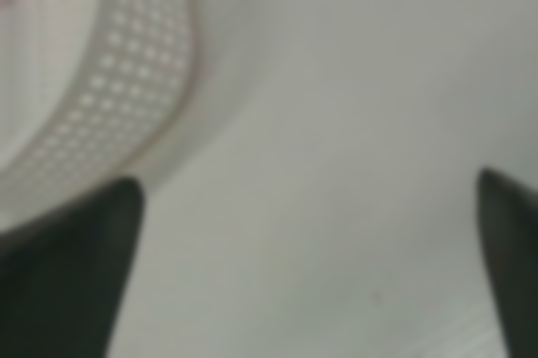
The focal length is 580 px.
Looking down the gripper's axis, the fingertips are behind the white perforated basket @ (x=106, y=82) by five inches.
